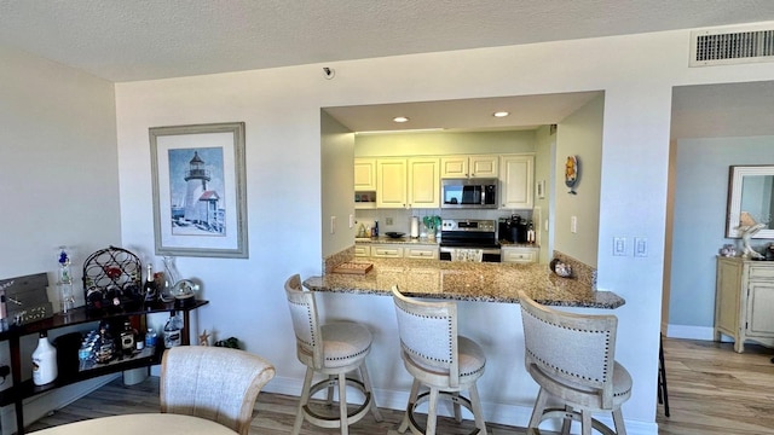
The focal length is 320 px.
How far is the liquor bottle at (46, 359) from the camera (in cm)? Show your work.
Endpoints: (43, 333), (46, 385)
Physical size ≈ 31.2 cm
Size in the image = √((46 - 43)² + (385 - 333)²) = 52 px
Depth = focal length × physical size / size in the image = 320 × 31.2 / 52 = 192.0 cm
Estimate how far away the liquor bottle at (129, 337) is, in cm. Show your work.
Endpoints: (128, 320), (128, 354)
Physical size ≈ 24.5 cm
Size in the image = 354 - 320 = 34 px
Depth = focal length × physical size / size in the image = 320 × 24.5 / 34 = 230.6 cm
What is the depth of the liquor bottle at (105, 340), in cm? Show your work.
Endpoints: (107, 321), (102, 363)
Physical size ≈ 28.9 cm
Size in the image = √((107 - 102)² + (363 - 321)²) = 42 px
Depth = focal length × physical size / size in the image = 320 × 28.9 / 42 = 220.2 cm
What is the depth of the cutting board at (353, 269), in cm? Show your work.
Endpoints: (334, 267), (372, 268)
Physical size ≈ 28.4 cm
Size in the image = √((372 - 334)² + (268 - 267)²) = 38 px
Depth = focal length × physical size / size in the image = 320 × 28.4 / 38 = 239.2 cm
